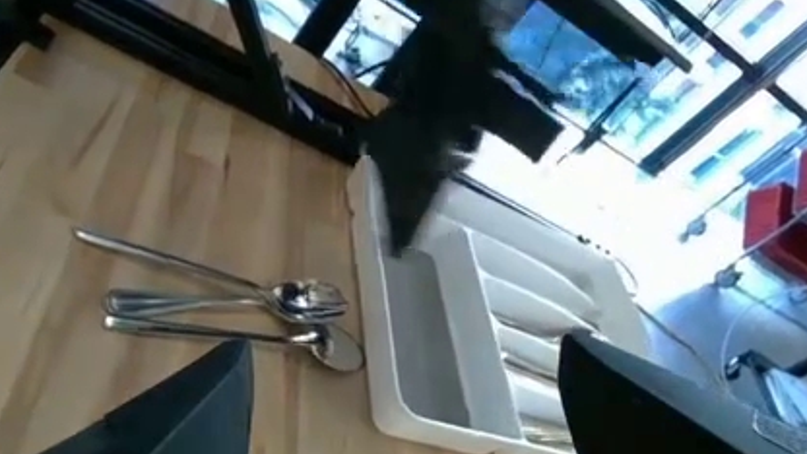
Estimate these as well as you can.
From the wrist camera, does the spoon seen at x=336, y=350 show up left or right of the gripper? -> Looks like left.
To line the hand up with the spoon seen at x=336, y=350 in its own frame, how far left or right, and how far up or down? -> Move the gripper 2.6 centimetres left and 18.5 centimetres down.
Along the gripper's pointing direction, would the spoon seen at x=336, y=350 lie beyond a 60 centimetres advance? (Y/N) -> N.
